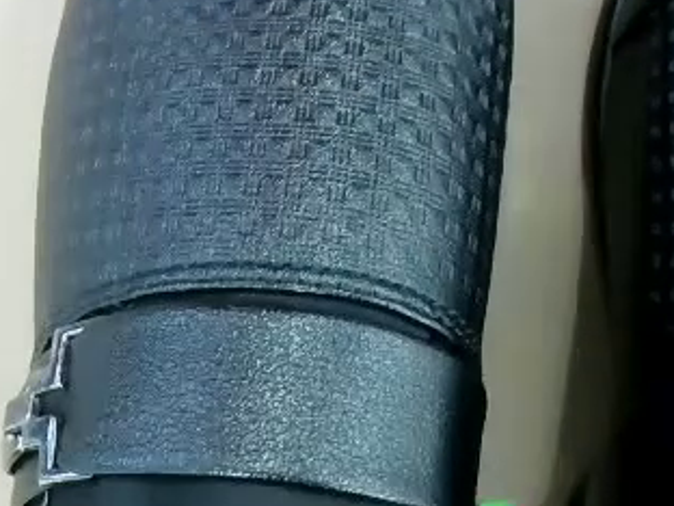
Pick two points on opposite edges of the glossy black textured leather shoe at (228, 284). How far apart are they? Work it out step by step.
True span ≈ 7.0 cm
Endpoints: (38, 270), (484, 305)
Span in pixels = √((484 - 38)² + (305 - 270)²) = 447 px
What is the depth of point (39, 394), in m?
0.105
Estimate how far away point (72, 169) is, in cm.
11.7
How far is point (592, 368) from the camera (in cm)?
19.2
